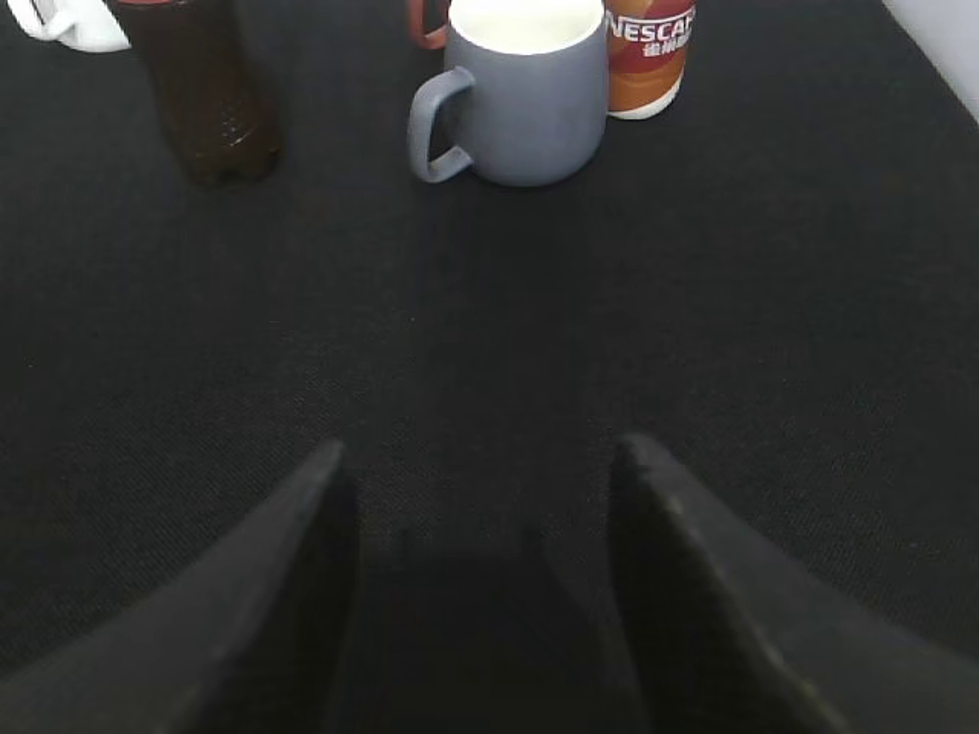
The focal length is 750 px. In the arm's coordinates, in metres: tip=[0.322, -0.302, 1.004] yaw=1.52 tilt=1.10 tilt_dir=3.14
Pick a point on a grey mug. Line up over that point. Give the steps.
Grey mug: pixel (520, 92)
Spot straight below the gripper: (524, 717)
Gap right in the picture ≈ 0.013 m
Gap up in the picture ≈ 0.244 m
Picture right, in the arm's axes = (cos(yaw), sin(yaw)) = (cos(1.52), sin(1.52)) = (0.051, 0.999)
Picture up, in the arm's axes = (-sin(yaw), cos(yaw)) = (-0.999, 0.051)
Move = gap right × picture right + gap up × picture up = 0.013 × (0.051, 0.999) + 0.244 × (-0.999, 0.051) = (-0.243, 0.025) m
Goal = tip + move = (0.322, -0.302) + (-0.243, 0.025) = (0.079, -0.277) m
Distance to move = √((-0.243)² + 0.025²) = 0.244 m
Already lined up (within 0.02 m)? 0.244 ≥ 0.02, so no
